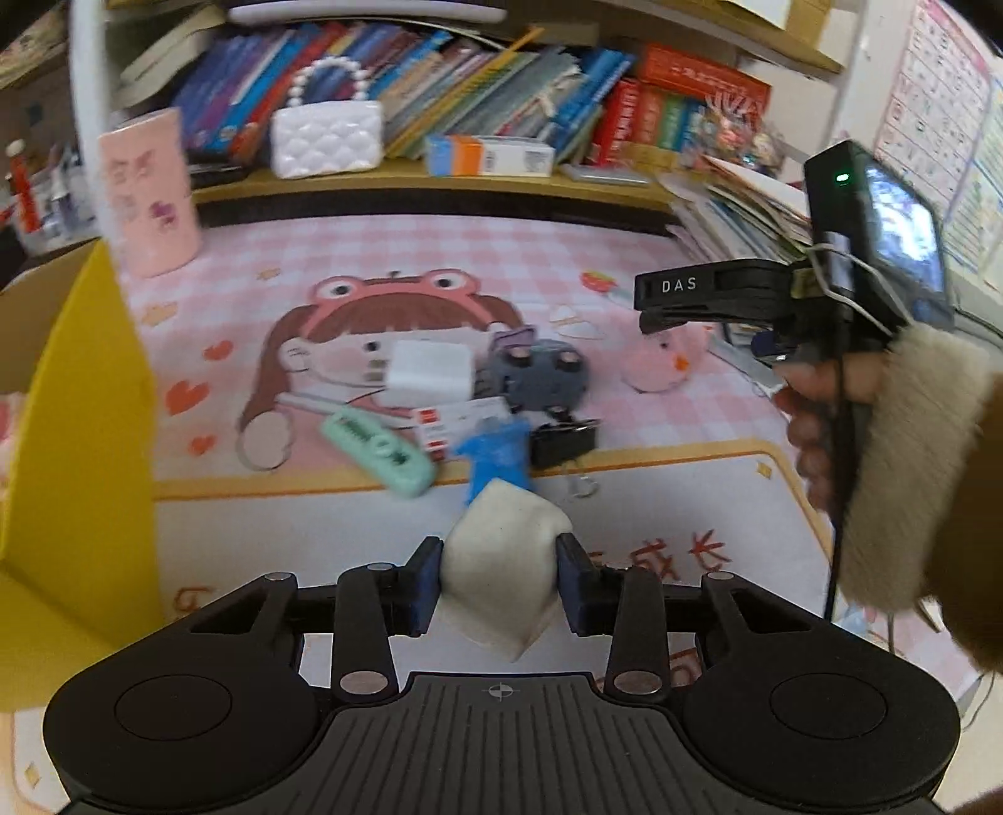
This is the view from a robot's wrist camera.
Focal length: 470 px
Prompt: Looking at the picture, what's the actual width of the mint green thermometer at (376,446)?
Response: About 2.5 cm across.

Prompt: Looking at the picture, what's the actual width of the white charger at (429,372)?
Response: About 5.3 cm across.

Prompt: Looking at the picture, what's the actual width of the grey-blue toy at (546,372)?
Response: About 6.0 cm across.

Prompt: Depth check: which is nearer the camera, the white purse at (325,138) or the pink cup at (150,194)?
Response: The pink cup is in front.

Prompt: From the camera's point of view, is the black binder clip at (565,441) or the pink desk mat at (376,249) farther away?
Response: Probably the pink desk mat.

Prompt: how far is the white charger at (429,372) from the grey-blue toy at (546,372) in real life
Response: That's roughly 6.9 cm.

